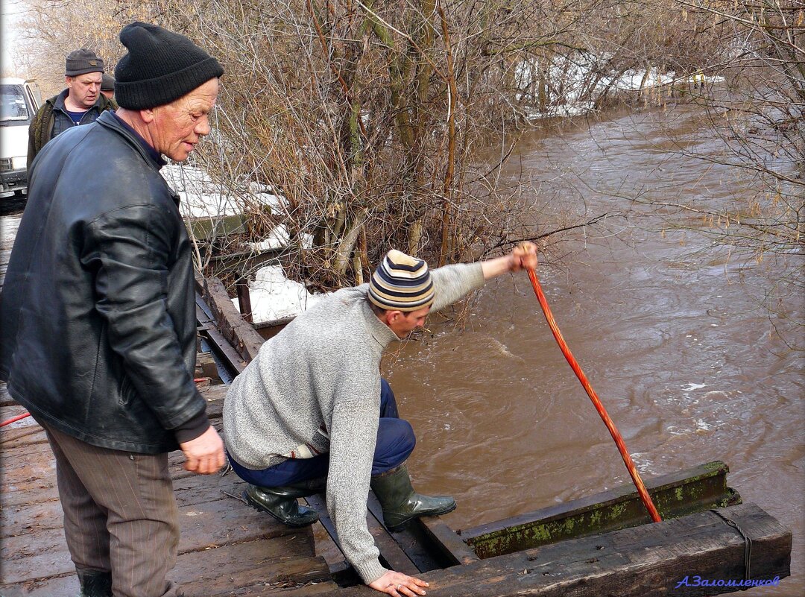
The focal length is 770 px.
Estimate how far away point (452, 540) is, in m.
3.111
